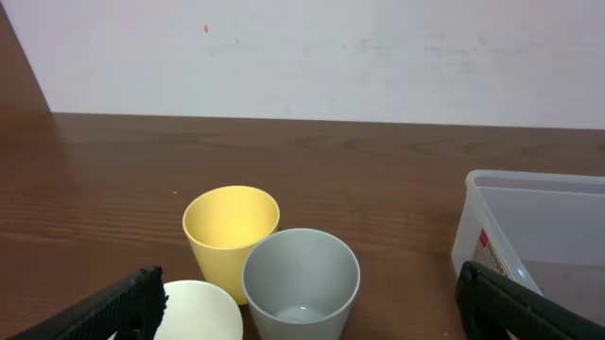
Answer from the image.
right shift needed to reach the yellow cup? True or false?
false
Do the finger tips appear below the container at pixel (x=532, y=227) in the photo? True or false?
True.
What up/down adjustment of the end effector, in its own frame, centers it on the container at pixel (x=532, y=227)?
The up/down offset of the container at pixel (x=532, y=227) from the tool axis, in gripper coordinates, is 0.108 m down.
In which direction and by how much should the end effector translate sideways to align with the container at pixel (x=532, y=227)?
Taken left-right from the claw, the container at pixel (x=532, y=227) is located 0.222 m to the right.
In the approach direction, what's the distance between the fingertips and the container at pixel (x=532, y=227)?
The fingertips would draw level with the container at pixel (x=532, y=227) after a forward move of 0.171 m.
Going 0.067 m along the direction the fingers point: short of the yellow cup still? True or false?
true
